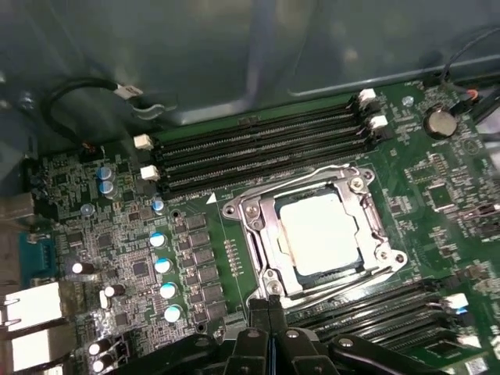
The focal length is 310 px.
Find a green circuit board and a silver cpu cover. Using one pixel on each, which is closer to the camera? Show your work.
Green circuit board: at (430, 180), depth: about 20.9 cm
Silver cpu cover: at (311, 226), depth: about 18.4 cm
Compare the depths: 18.4 < 20.9
Answer: silver cpu cover
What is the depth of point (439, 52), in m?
0.209
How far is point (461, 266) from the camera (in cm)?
19.4
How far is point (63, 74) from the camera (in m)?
0.139
